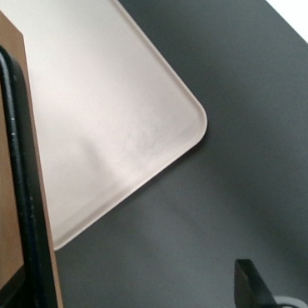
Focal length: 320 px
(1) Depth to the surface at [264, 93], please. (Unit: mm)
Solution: 401
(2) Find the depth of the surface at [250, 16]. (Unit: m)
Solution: 0.413
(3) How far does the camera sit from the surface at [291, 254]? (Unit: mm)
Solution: 377
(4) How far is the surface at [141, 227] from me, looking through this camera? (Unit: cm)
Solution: 38.8
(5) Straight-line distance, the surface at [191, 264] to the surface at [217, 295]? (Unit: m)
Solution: 0.046
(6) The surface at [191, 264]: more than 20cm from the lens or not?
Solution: yep
